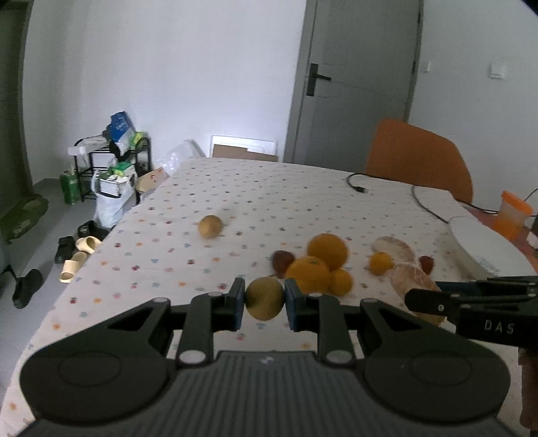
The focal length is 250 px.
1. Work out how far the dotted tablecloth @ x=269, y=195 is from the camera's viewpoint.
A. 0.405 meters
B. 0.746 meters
A
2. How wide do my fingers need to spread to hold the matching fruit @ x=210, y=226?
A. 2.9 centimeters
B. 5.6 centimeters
A
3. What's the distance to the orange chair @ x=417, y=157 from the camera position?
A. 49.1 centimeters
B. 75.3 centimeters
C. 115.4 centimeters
B
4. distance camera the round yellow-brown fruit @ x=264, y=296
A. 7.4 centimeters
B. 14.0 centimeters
B
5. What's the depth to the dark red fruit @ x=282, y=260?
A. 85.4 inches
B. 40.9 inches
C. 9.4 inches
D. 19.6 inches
C
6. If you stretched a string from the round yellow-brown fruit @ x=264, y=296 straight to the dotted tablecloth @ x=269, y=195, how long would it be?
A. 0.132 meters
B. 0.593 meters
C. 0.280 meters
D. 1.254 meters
C
